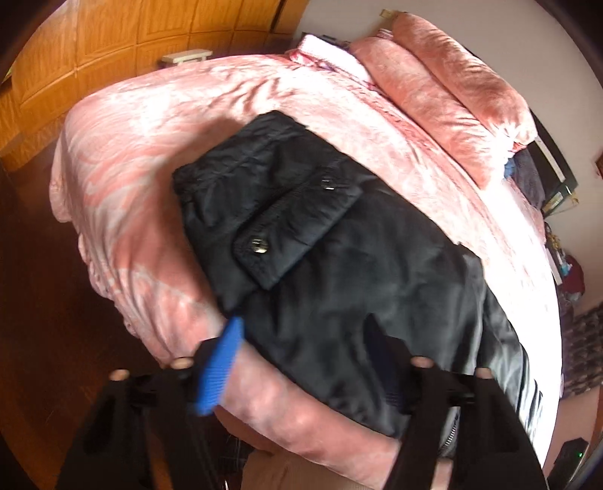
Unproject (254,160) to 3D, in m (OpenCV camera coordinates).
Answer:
(-0.036, -0.074, 0.169)

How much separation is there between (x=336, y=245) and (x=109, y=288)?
237 millimetres

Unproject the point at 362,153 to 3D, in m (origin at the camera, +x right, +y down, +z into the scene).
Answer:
(0.090, -0.147, 0.304)

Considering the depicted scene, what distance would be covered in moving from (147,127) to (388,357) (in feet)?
1.039

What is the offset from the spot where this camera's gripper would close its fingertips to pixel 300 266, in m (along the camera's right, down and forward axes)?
(0.000, -0.027, 0.011)

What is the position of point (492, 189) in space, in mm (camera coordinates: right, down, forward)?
(560, -191, 476)

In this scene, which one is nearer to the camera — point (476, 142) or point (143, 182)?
point (143, 182)

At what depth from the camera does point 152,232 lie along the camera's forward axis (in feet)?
0.498

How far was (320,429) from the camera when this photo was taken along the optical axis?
0.404ft

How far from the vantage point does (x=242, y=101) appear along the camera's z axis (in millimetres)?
276

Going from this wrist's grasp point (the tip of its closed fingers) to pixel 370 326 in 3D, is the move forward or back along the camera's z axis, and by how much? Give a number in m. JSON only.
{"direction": "back", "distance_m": 0.029}

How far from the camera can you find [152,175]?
17.4 cm

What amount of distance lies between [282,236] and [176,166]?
13.7 cm

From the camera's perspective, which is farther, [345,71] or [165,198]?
[345,71]

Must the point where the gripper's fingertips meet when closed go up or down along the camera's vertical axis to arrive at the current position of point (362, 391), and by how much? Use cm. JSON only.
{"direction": "down", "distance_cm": 5.2}

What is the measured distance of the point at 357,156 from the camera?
29.5 centimetres

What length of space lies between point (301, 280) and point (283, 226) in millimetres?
36

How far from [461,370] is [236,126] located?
0.346 meters

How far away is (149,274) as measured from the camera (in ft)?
0.463

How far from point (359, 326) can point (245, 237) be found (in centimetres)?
9.0

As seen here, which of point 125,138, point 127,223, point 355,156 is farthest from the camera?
point 355,156

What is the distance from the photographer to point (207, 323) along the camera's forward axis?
0.140m

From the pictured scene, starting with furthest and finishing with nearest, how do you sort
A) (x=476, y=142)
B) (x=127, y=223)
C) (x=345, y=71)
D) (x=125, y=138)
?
(x=345, y=71)
(x=476, y=142)
(x=125, y=138)
(x=127, y=223)

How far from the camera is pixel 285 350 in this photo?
12.4 centimetres

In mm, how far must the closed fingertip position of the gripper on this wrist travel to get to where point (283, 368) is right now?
34

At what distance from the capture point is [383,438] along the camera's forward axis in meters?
0.122
